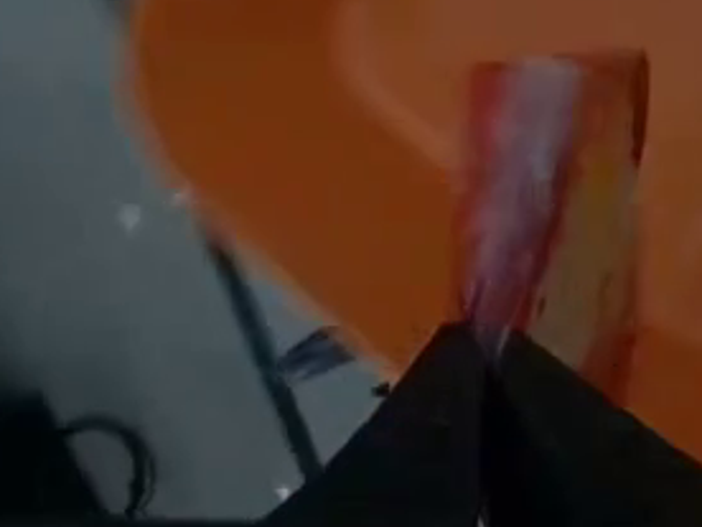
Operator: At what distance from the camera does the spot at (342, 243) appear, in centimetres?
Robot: Around 28.8 centimetres
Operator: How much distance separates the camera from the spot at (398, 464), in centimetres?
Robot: Around 6.7 centimetres
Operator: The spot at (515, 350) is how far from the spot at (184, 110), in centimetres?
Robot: Around 23.4 centimetres
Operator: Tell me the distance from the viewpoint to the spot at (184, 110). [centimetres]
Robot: Around 30.3 centimetres
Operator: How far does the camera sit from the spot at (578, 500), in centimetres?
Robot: Around 6.3 centimetres
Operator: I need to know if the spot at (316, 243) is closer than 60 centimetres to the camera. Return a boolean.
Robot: True
